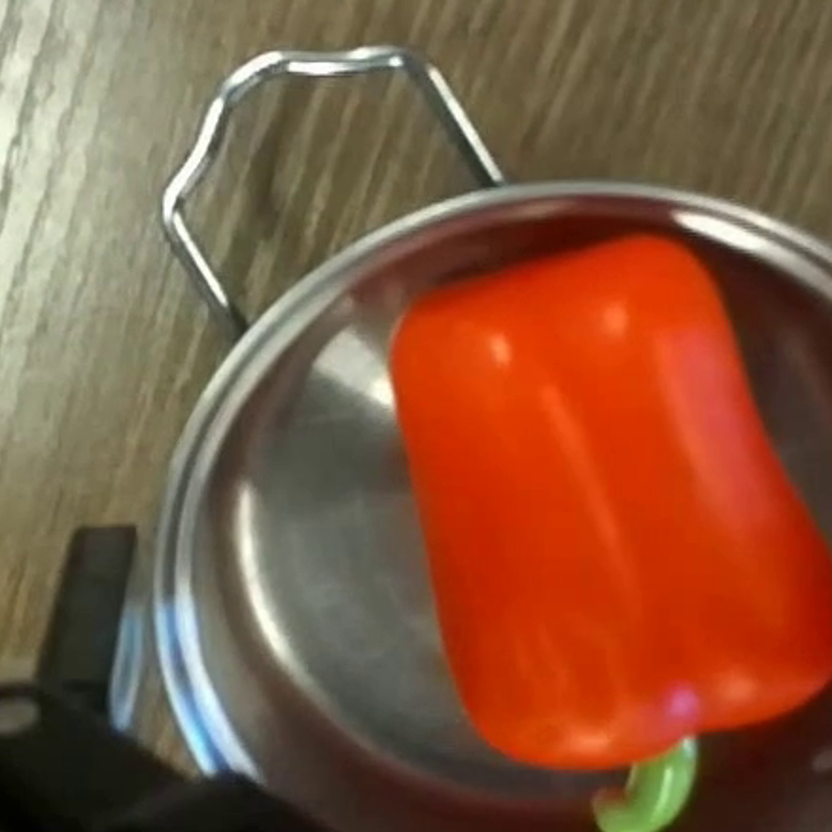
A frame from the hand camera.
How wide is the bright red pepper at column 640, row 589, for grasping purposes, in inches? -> 1.6 inches
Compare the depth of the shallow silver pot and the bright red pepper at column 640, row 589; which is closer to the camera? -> the bright red pepper
